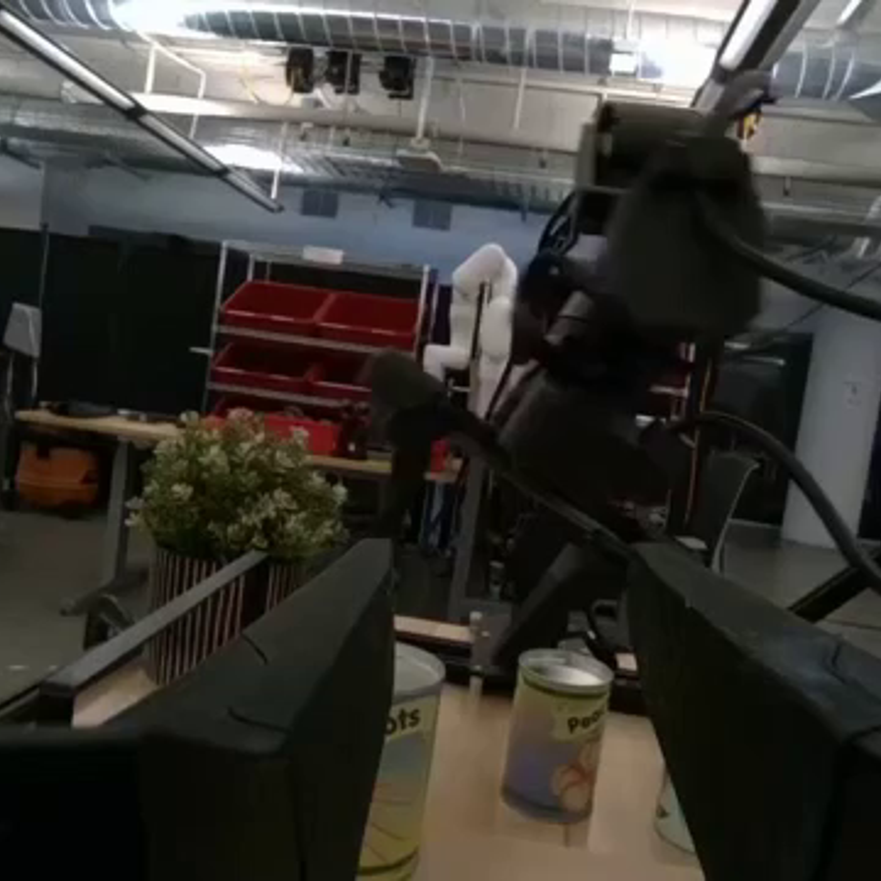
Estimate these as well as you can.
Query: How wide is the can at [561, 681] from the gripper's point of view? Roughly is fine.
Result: 6 cm
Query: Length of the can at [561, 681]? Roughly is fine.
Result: 12 cm
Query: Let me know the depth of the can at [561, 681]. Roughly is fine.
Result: 55 cm
